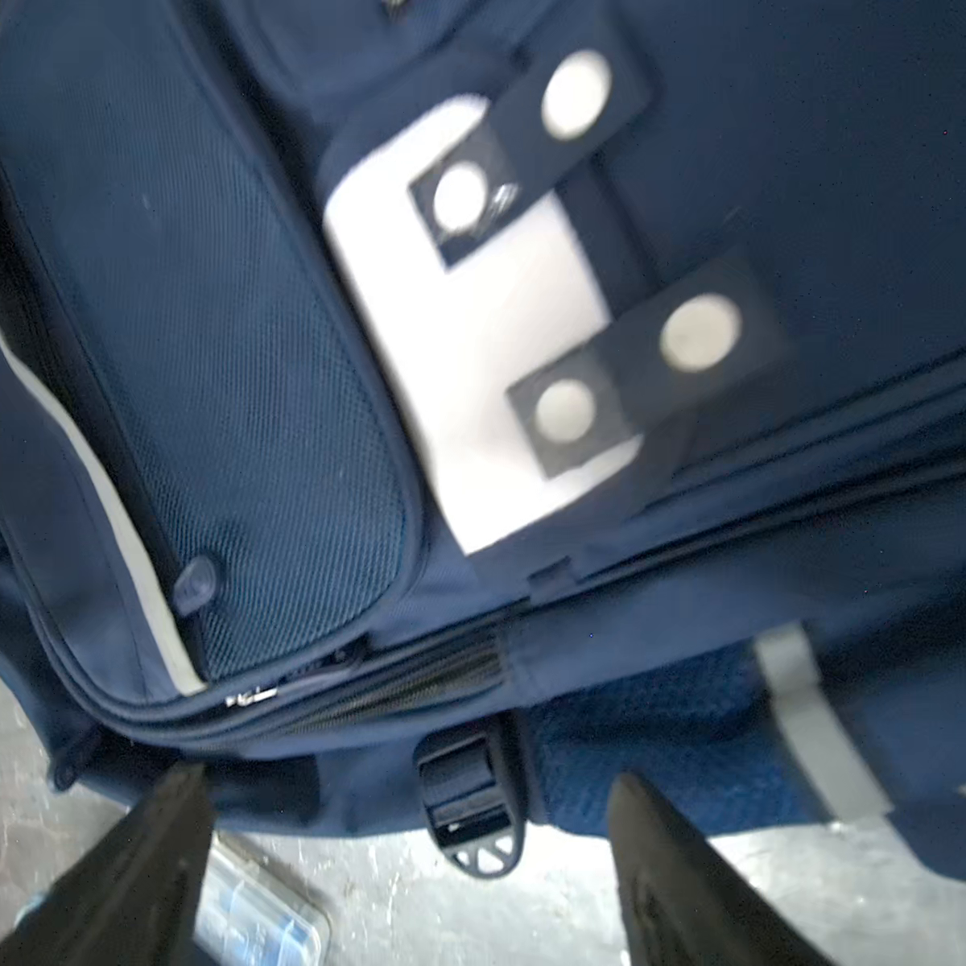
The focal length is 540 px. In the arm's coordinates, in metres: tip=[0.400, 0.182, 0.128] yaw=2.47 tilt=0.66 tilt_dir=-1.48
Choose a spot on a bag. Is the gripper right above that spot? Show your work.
Bag: pixel (840, 167)
Spot straight below the gripper: (511, 675)
Error right in the picture ≈ 0.072 m
Error up in the picture ≈ 0.111 m
Picture right, in the arm's axes = (cos(yaw), sin(yaw)) = (cos(2.47), sin(2.47)) = (-0.783, 0.622)
Picture up, in the arm's axes = (-sin(yaw), cos(yaw)) = (-0.622, -0.783)
Move = error right × picture right + error up × picture up = 0.072 × (-0.783, 0.622) + 0.111 × (-0.622, -0.783) = (-0.125, -0.042) m
Goal = tip + move = (0.400, 0.182) + (-0.125, -0.042) = (0.275, 0.140) m
Distance to move = √((-0.125)² + (-0.042)²) = 0.132 m
Lined up (within 0.02 m)? 0.132 ≥ 0.02, so no
